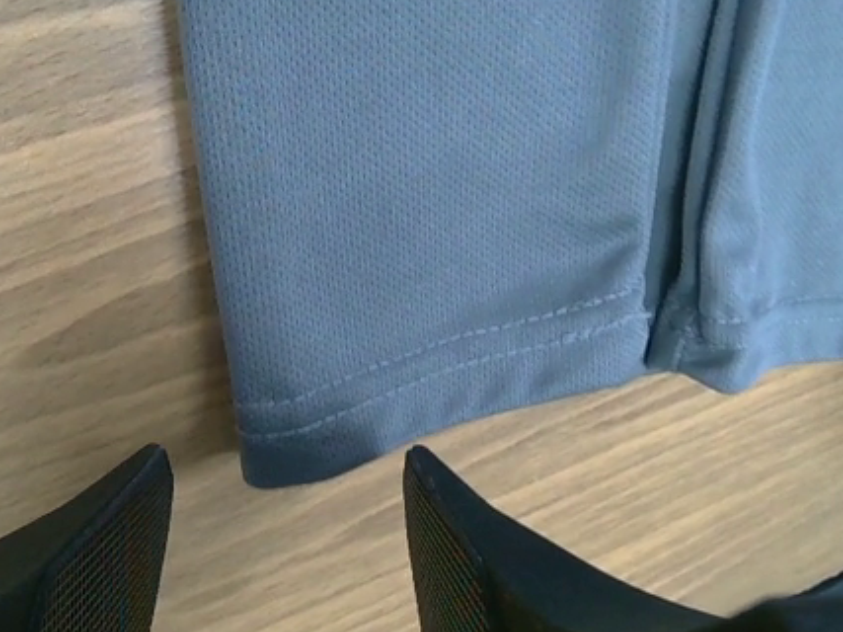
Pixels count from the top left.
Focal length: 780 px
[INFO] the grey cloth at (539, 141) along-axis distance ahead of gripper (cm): 5.7
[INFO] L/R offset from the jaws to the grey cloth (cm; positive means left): -5.3
